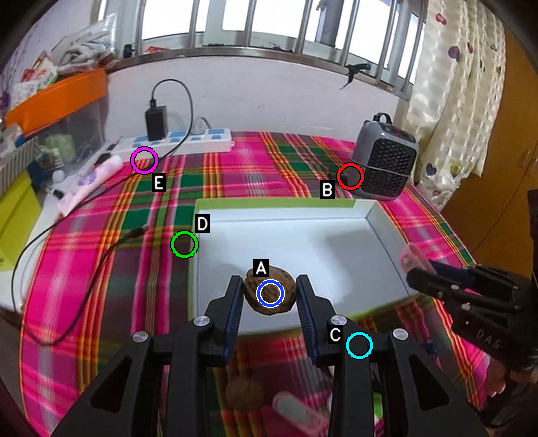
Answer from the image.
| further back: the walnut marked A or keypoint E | keypoint E |
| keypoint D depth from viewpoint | 21.4 centimeters |
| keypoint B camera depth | 31.2 centimeters |
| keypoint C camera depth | 5.9 centimeters |
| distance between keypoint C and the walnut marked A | 5.5 centimeters |
